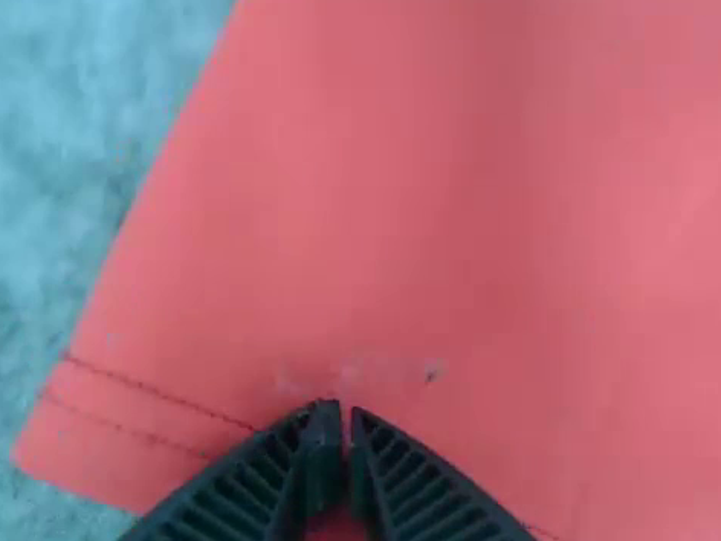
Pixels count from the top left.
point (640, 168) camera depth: 16 cm.
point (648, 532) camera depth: 15 cm.
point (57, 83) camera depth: 14 cm.
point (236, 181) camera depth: 14 cm.
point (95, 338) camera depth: 14 cm.
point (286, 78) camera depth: 15 cm.
